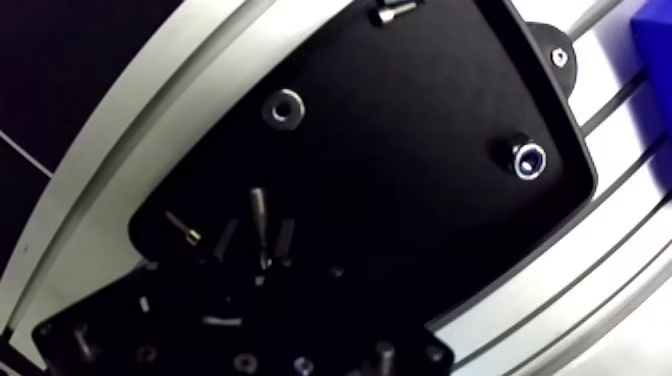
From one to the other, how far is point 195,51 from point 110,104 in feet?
0.161

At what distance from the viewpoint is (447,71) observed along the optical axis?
15.4 centimetres

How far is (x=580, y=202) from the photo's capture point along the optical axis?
171 mm

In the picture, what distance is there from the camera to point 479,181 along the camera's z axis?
0.585 ft

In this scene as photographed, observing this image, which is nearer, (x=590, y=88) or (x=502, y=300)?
(x=590, y=88)

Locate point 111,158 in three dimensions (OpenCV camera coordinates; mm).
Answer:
(-113, -20, 172)

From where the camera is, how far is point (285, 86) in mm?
155

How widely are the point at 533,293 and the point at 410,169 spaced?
130 millimetres

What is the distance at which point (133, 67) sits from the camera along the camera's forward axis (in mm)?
149

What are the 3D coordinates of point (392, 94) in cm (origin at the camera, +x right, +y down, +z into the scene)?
(2.6, -4.4, 15.9)

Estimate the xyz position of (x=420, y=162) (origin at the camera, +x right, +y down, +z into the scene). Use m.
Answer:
(0.041, -0.016, 0.173)

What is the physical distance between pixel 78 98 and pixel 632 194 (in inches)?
12.77

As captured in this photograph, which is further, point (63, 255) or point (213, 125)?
point (63, 255)

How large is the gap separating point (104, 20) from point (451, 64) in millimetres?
158

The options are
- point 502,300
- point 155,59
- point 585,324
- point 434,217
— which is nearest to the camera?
point 155,59

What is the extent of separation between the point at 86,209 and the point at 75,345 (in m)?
0.115

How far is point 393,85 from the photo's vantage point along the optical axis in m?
0.157

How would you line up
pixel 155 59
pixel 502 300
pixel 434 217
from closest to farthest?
pixel 155 59 < pixel 434 217 < pixel 502 300

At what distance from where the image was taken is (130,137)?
168 mm

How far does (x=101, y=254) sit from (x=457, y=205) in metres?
0.197

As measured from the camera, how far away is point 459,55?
15.1 centimetres

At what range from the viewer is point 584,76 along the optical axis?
160 mm

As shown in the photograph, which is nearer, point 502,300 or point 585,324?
point 502,300
